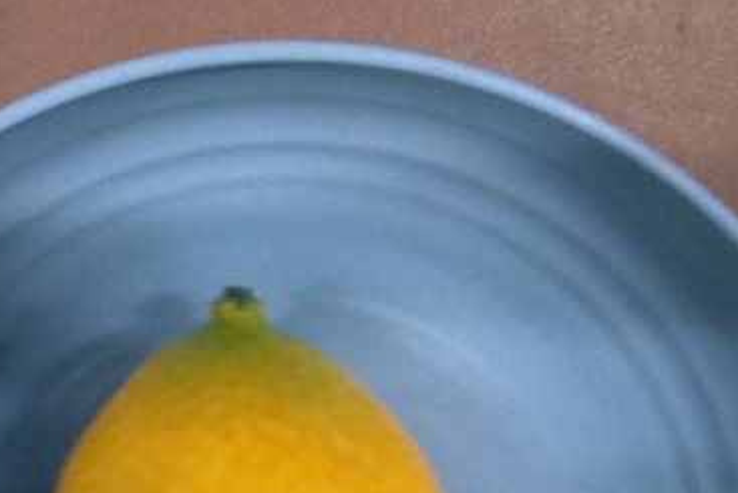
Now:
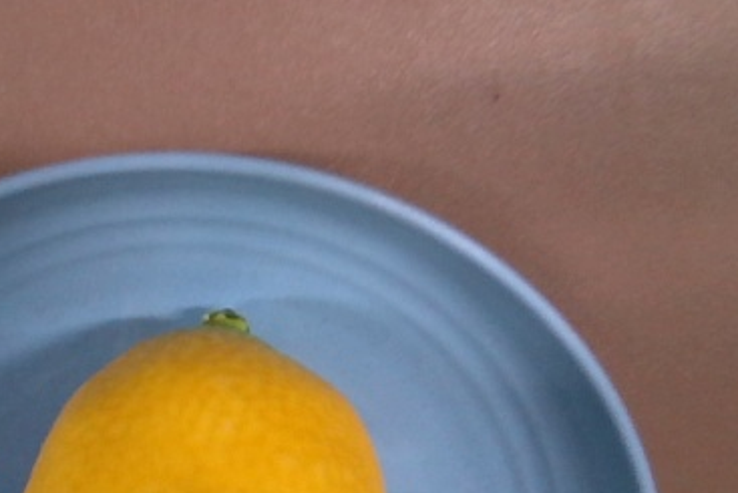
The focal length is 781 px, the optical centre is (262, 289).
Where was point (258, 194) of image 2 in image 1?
[415, 104]
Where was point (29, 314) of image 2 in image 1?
[126, 250]
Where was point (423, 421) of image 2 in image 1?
[588, 406]
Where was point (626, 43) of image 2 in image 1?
out of view
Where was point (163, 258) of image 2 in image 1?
[290, 188]
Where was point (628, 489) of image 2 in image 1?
out of view
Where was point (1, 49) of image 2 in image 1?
out of view
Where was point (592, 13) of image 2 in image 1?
out of view
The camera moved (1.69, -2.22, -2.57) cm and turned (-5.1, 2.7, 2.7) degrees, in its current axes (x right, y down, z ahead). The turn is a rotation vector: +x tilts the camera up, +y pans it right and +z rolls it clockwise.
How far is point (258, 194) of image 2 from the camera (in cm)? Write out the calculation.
Match in image 1: (415, 104)
Lens distortion: small
With the camera's turn undone = (415, 104) rotated by (5.1, -2.7, -2.7) degrees = (370, 24)
Disparity in y = 24 − 194 = -170 px
Pixels from centre = 24 − 289 = -265 px
Depth = (focal length × move down − pixels from centre × move ahead) ÷ disparity = (781 × (-2.22) − (-265) × (-2.57)) ÷ (-170) = (-1733.82 − 681.05) ÷ (-170) = -2414.87 ÷ (-170) = 14.2 cm
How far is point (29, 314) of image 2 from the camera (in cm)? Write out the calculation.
Match in image 1: (126, 250)
Lens distortion: small
With the camera's turn undone = (126, 250) rotated by (5.1, -2.7, -2.7) degrees = (83, 187)
Disparity in y = 187 − 314 = -127 px
Pixels from centre = 187 − 289 = -102 px
Depth = (focal length × move down − pixels from centre × move ahead) ÷ disparity = (781 × (-2.22) − (-102) × (-2.57)) ÷ (-127) = (-1733.82 − 262.14) ÷ (-127) = -1995.96 ÷ (-127) = 15.7 cm
